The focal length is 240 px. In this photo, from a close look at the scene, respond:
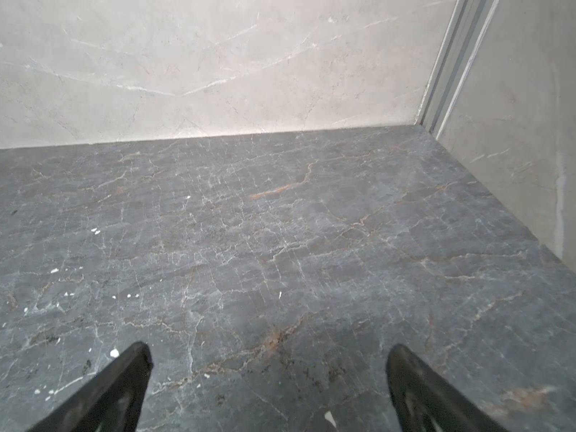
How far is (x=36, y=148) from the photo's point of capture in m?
0.399

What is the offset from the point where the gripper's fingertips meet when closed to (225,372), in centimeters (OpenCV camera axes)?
(-3.6, 5.4, 7.6)

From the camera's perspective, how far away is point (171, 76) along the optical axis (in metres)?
0.387

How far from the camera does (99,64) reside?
36.6 cm

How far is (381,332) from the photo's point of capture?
0.629 ft

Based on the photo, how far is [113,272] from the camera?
0.225 m

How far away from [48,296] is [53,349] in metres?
0.055

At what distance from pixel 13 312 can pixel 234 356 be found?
0.204m

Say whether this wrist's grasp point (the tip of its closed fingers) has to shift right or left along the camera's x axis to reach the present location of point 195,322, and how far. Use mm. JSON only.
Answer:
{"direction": "left", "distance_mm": 68}

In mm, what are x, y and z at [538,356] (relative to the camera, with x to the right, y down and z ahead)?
(174, 92, 184)

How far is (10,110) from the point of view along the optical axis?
0.392 meters

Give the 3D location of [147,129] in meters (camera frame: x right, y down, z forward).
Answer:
(-0.264, -0.152, 0.434)

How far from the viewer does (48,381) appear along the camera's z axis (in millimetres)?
161

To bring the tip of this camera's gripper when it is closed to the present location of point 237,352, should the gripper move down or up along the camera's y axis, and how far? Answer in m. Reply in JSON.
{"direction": "down", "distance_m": 0.045}

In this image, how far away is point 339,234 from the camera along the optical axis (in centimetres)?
26.1

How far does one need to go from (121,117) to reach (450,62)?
0.561 m

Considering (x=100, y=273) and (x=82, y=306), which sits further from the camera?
(x=100, y=273)

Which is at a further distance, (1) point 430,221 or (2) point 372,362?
(1) point 430,221

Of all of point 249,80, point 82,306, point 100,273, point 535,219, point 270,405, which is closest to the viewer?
point 270,405

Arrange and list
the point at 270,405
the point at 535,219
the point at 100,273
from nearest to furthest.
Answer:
the point at 270,405 → the point at 100,273 → the point at 535,219

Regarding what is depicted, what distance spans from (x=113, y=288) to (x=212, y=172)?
0.604 ft

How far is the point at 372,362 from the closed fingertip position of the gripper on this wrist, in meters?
0.117

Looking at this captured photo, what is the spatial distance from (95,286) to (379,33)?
49.0 centimetres

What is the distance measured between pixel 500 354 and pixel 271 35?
0.436 metres

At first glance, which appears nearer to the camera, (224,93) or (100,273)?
(100,273)

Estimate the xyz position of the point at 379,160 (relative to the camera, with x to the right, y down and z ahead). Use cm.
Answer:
(13.0, -7.5, 36.1)

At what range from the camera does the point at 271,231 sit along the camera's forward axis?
0.264 m
